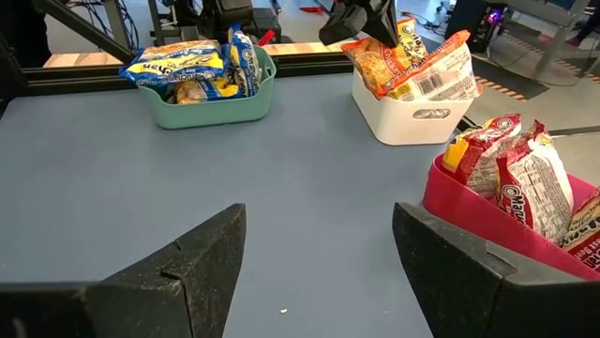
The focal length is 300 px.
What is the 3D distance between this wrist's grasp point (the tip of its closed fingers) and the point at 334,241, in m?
0.245

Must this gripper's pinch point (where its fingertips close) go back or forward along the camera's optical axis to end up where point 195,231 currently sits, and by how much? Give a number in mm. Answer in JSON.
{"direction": "back", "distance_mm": 26}

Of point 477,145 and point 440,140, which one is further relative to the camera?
point 440,140

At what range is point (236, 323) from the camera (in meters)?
0.273

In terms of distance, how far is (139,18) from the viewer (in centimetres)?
262.0

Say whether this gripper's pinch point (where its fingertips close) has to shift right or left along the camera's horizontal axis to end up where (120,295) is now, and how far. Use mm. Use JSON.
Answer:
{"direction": "left", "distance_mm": 35}

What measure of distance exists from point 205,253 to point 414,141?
18.42 inches

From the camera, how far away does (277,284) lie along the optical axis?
30.1 centimetres

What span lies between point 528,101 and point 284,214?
114.71 inches

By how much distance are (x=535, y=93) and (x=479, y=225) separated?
9.931 feet

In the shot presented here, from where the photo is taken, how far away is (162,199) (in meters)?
0.371

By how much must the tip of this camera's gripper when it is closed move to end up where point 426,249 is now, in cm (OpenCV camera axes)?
(2.7, 0.5, -2.0)

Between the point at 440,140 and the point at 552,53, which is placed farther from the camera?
the point at 552,53

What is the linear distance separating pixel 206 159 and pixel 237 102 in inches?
3.83

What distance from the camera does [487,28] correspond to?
310.4cm

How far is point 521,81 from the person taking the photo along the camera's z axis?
9.131 ft

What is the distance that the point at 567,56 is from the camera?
319.8 centimetres

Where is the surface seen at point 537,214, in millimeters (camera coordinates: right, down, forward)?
(227, 44, 287)

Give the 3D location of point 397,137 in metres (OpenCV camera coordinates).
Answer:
(0.155, -0.047, 0.477)

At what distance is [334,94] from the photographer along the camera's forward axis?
0.600 m

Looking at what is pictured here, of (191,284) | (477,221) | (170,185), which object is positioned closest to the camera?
(191,284)

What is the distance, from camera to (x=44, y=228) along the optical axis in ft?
1.081

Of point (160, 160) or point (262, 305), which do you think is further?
point (160, 160)

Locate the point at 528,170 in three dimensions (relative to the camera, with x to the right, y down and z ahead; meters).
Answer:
(0.222, 0.003, 0.291)

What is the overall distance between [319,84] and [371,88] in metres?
0.191

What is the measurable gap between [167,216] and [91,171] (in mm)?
138

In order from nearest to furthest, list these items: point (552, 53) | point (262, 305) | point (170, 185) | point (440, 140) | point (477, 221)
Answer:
1. point (262, 305)
2. point (477, 221)
3. point (170, 185)
4. point (440, 140)
5. point (552, 53)
